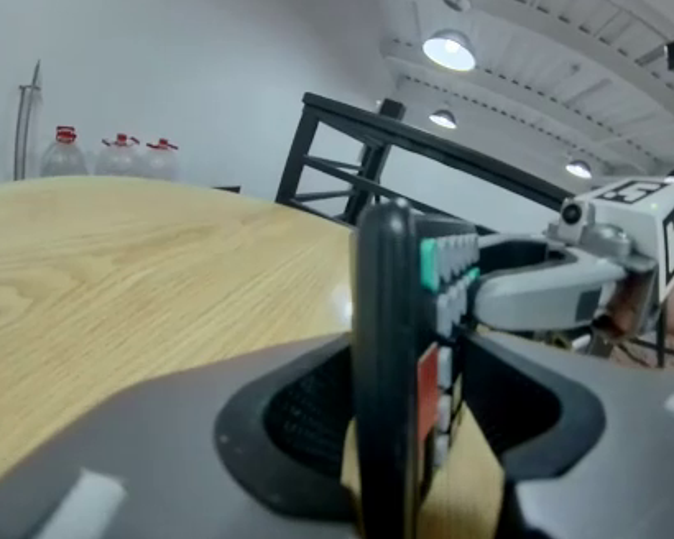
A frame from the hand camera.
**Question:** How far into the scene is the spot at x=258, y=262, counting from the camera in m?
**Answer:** About 0.233 metres.

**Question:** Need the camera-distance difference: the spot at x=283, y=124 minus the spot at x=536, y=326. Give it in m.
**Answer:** About 2.380 metres.

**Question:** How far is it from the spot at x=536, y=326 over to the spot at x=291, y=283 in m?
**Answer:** About 0.183 metres.

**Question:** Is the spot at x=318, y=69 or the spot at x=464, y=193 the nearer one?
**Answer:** The spot at x=318, y=69.

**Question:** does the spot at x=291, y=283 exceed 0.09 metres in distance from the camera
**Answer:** Yes.

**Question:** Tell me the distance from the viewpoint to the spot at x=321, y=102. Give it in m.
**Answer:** About 0.737 metres.

